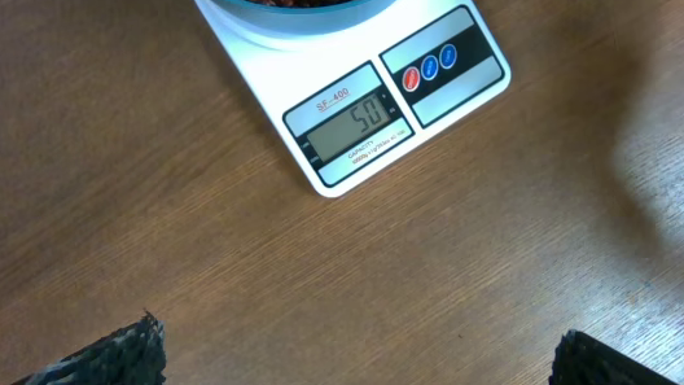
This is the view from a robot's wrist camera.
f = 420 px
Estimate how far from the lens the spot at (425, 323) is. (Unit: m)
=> Its depth is about 0.279 metres.
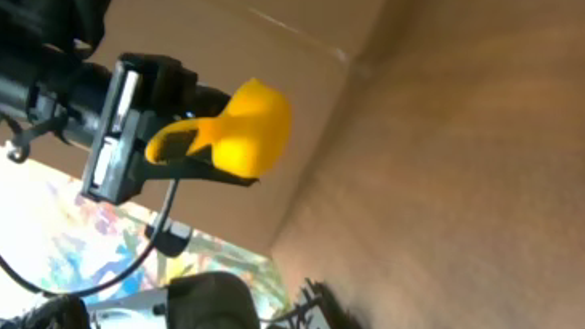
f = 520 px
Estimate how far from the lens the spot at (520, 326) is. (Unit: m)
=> Its depth is about 0.295 metres.
